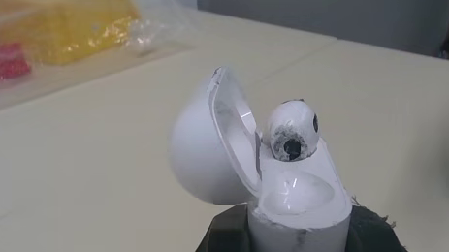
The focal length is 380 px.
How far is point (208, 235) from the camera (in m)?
0.072
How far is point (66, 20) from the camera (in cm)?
47.9
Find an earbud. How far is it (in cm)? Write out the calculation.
Location: (293, 121)
Endpoints: (290, 101), (296, 160)
Apparent size = √((296 - 290)² + (160 - 101)²) = 59 px
True size ≈ 1.3 cm
Distance = focal length × true size / apparent size = 380 × 1.3 / 59 = 8.4 cm
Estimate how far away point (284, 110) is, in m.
0.083
